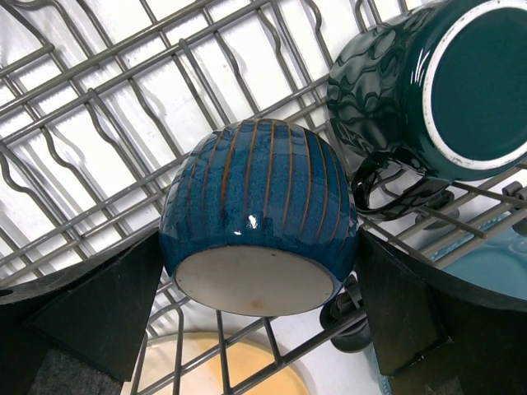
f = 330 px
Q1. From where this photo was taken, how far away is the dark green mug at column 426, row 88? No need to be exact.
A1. It's about 13 centimeters away.

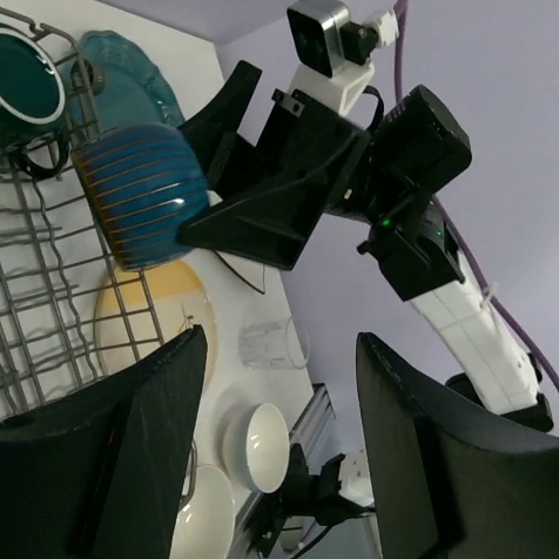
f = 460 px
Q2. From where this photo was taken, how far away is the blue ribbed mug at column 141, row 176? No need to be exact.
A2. It's about 25 centimeters away.

